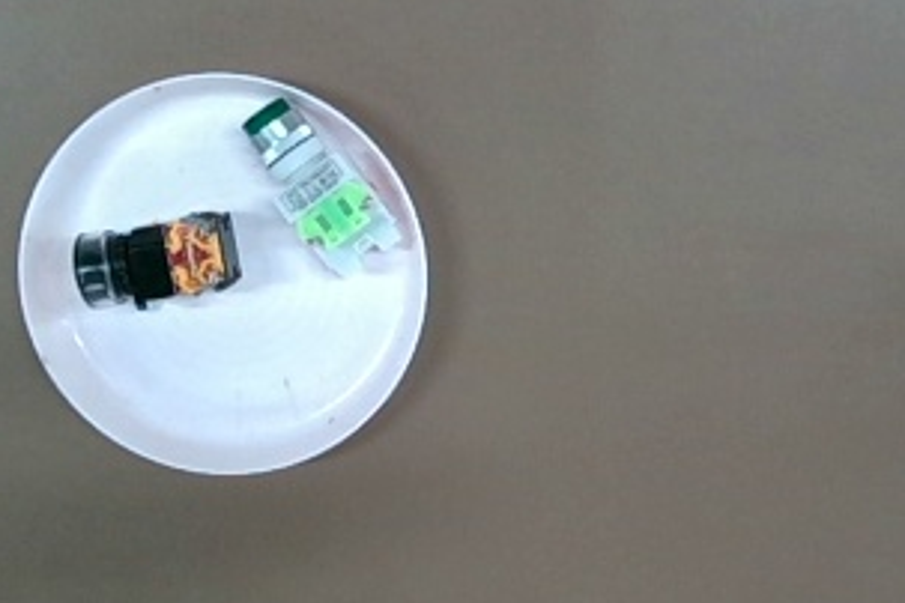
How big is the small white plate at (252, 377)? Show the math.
Physical size: about 18.6 cm
Opposite edges: (19, 274), (425, 274)
Size in pixels = 425 - 19 = 406 px
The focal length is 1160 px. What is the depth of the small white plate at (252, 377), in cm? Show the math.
Distance from the camera = focal length * physical size / size in pixels = 1160 * 18.6 / 406 = 53.1 cm
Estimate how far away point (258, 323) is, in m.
0.545
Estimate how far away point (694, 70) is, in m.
0.537
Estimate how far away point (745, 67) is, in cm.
53.7
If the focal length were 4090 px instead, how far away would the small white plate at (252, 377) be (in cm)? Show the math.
Distance from the camera = focal length * physical size / size in pixels = 4090 * 18.6 / 406 = 187.4 cm
